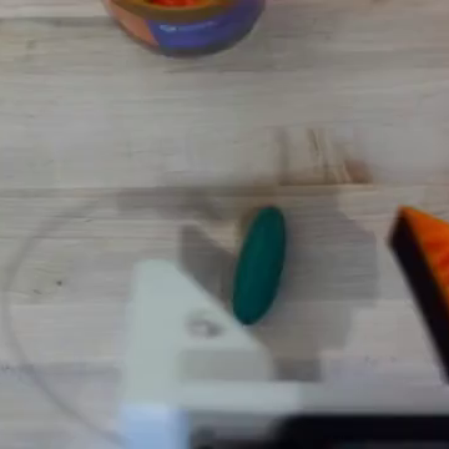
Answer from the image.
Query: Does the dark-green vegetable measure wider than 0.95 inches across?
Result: Yep.
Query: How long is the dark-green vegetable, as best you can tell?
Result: 3.7 inches.
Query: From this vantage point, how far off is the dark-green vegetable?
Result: 13.4 inches.
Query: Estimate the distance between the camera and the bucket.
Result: 12.7 inches.
